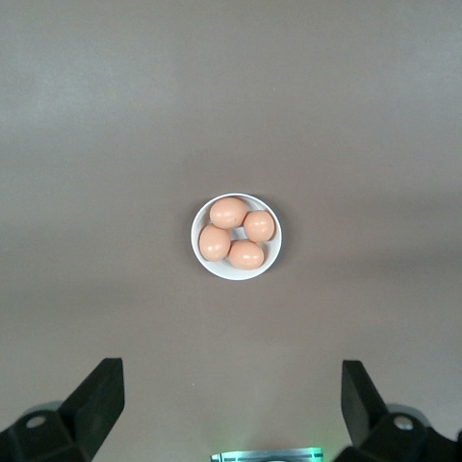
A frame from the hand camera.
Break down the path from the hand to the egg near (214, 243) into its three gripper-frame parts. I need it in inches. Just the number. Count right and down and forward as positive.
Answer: -1.8, -0.3, 12.9
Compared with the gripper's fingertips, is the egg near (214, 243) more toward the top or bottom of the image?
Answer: Top.
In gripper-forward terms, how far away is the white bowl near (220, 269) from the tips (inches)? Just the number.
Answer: 13.5
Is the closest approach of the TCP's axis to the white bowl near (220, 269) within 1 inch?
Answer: Nope.
